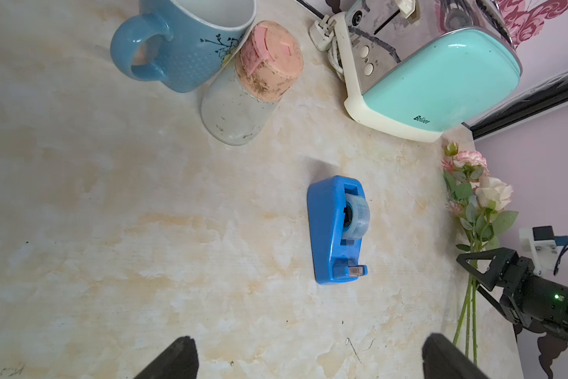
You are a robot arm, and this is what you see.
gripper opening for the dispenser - 2.7 inches
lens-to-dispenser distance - 12.1 inches
